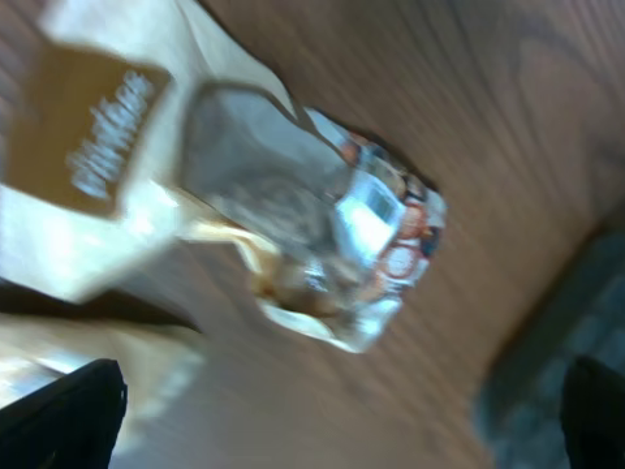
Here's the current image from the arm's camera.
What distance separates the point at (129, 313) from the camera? around 22.7 centimetres
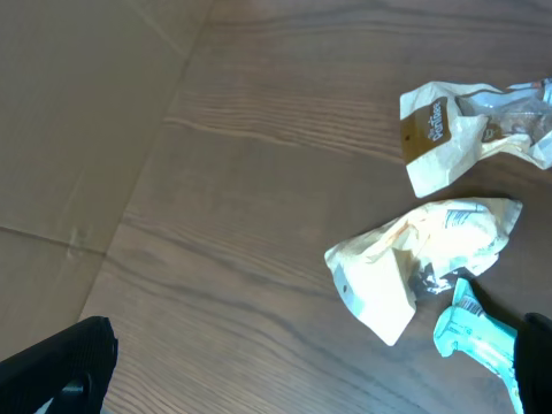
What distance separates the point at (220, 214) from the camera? around 56.7 centimetres
